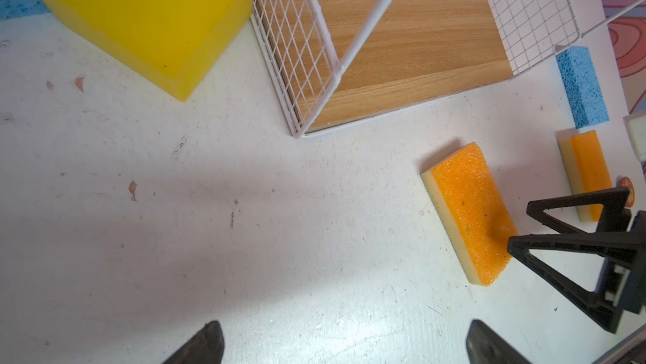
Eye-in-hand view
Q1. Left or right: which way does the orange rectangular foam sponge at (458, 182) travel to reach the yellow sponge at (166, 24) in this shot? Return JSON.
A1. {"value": "left"}

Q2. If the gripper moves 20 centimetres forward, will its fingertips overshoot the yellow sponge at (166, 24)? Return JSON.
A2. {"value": true}

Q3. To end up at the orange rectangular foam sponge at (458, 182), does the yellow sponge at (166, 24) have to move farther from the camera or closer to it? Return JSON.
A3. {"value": "farther"}

